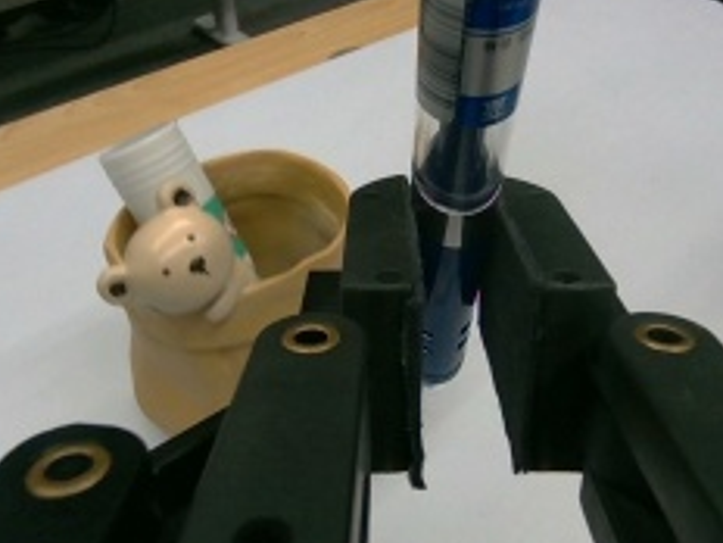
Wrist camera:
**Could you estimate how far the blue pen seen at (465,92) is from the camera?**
0.087 m

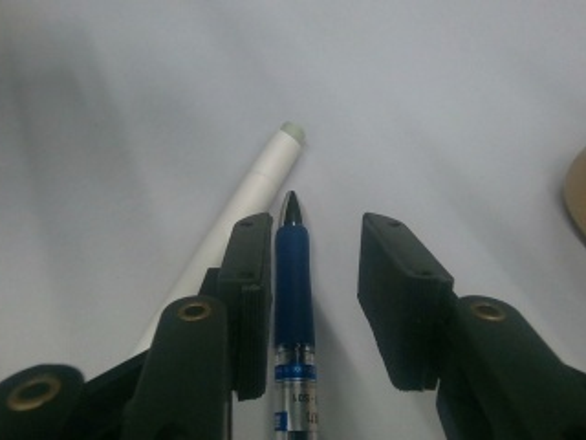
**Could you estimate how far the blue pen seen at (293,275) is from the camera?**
0.123 m

